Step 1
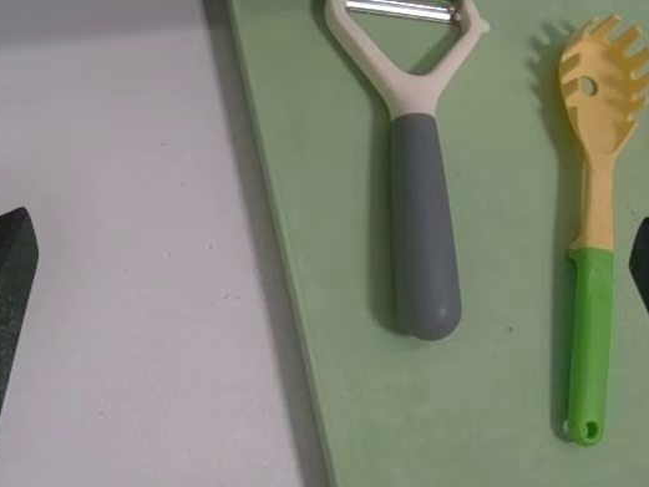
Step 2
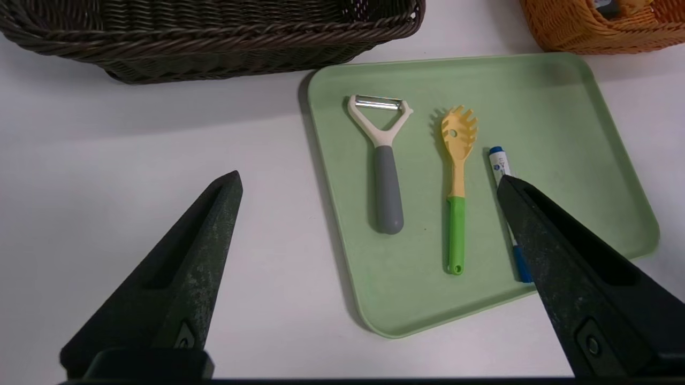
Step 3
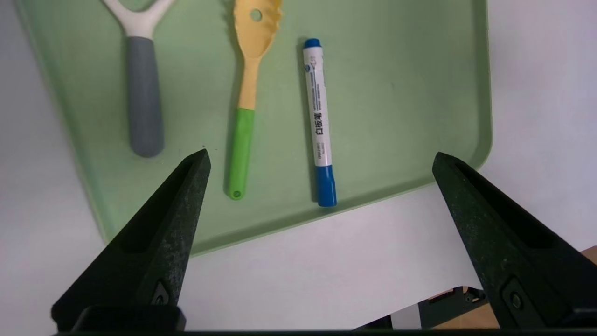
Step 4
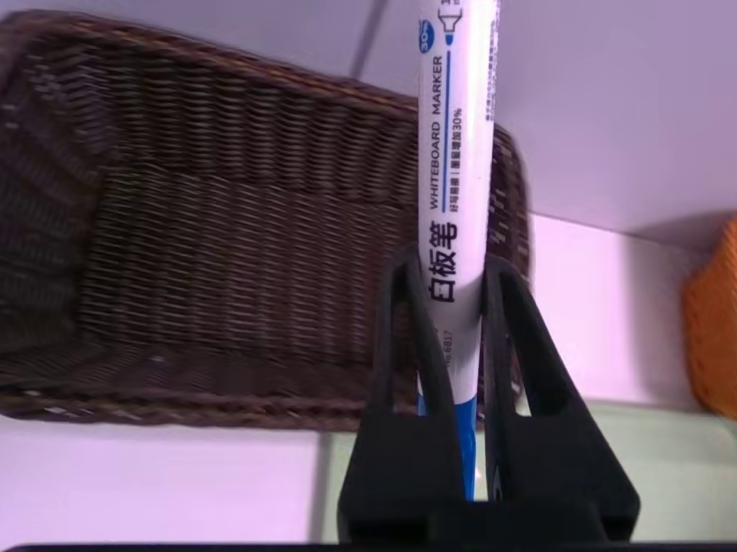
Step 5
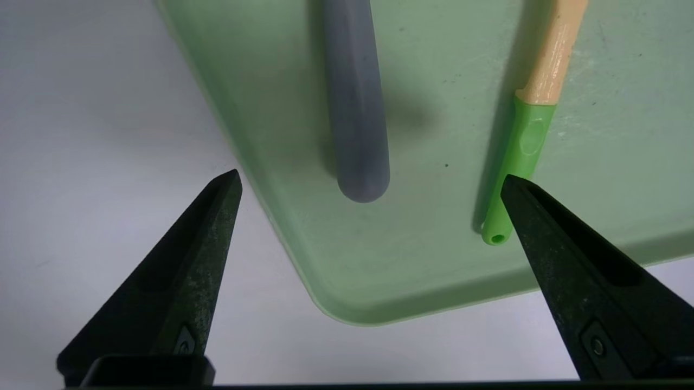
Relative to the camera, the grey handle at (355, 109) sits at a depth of 13.8 cm.
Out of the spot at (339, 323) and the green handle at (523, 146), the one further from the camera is the spot at (339, 323).
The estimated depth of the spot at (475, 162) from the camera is 16.8 cm.
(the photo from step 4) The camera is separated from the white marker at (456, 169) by 10.1 cm.
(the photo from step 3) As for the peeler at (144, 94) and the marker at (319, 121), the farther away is the marker.
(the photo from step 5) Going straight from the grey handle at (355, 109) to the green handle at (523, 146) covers 7.5 cm.
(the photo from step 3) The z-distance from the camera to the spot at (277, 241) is 28.3 cm.
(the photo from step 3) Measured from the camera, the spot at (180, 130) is 24.2 cm away.
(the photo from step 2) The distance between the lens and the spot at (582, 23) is 37.9 cm.
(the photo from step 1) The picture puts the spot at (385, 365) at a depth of 30.0 cm.
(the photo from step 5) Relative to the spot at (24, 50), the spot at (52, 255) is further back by 5.4 cm.
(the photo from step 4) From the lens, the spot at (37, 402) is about 22.8 cm away.
